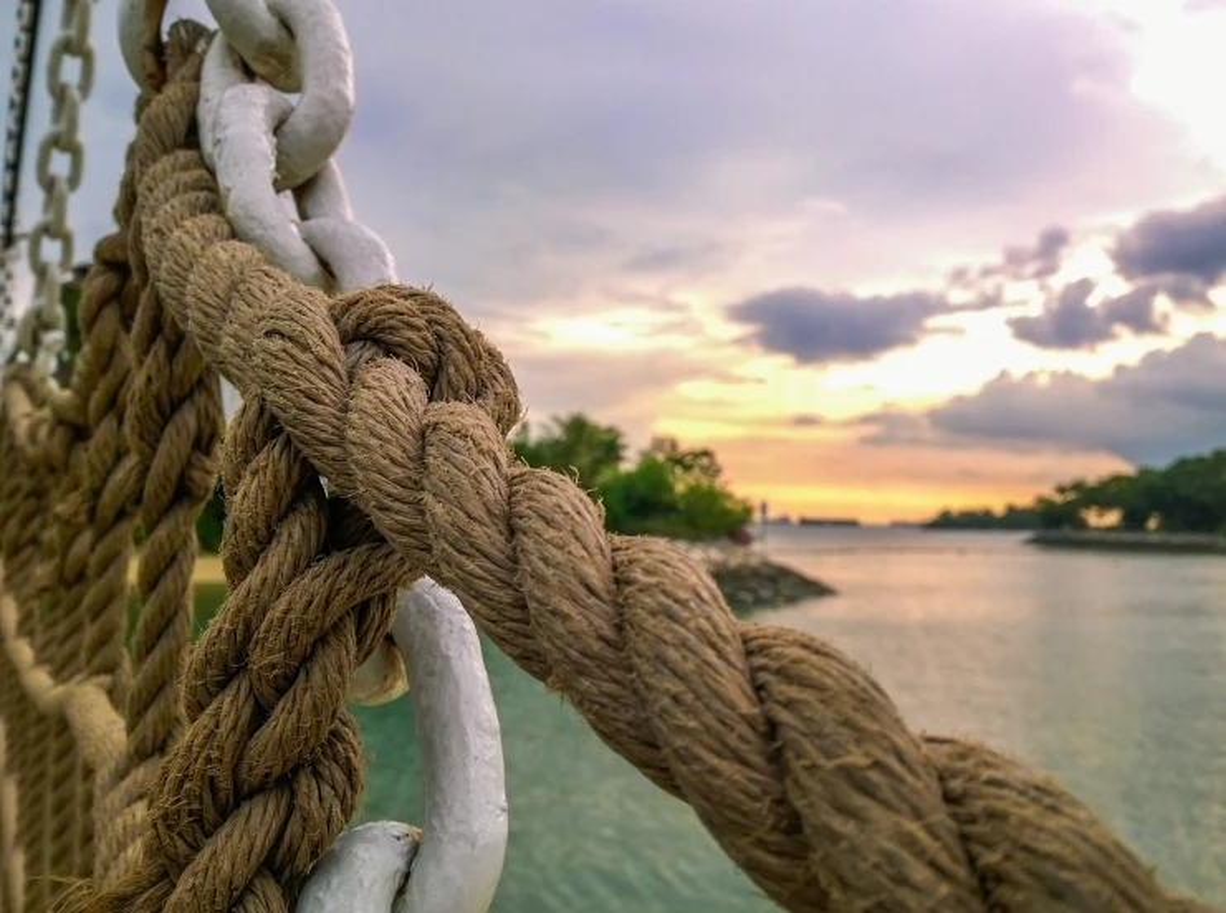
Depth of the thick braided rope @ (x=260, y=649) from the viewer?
Approximately 23.8 inches.
